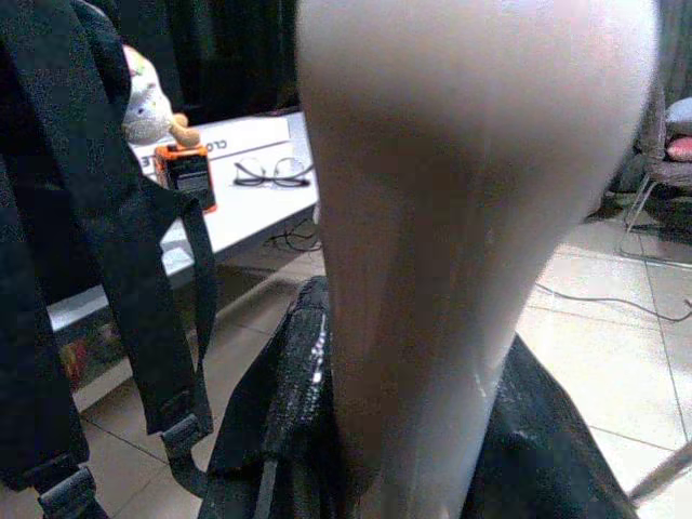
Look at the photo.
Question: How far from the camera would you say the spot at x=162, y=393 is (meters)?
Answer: I'd say 0.299 m.

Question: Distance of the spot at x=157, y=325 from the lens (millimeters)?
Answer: Depth: 278 mm.

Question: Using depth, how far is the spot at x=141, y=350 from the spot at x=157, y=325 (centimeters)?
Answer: It comes to 1.7 cm.

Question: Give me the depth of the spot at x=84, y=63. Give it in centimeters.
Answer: 22.7 cm.

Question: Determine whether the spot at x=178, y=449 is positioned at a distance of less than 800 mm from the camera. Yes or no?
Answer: yes

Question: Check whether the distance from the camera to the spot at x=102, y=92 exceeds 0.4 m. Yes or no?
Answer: no

